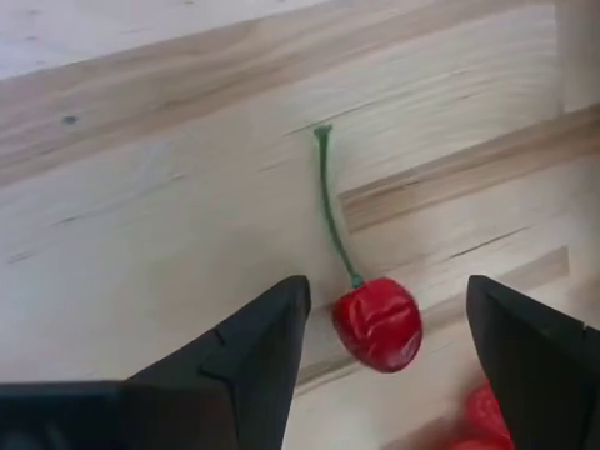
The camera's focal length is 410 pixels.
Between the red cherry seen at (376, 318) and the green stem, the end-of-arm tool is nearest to the red cherry.
